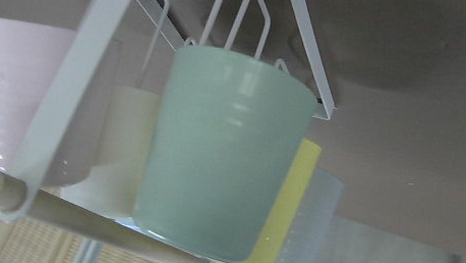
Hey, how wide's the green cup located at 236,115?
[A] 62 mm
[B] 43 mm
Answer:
A
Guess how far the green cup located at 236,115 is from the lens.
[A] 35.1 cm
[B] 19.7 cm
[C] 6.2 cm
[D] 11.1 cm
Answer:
B
